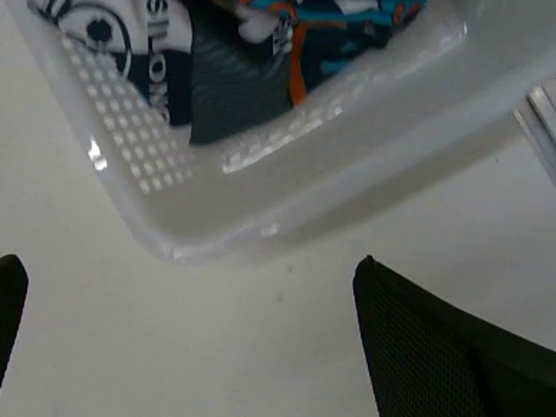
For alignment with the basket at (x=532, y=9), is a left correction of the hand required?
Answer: no
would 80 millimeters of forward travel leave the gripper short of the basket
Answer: yes
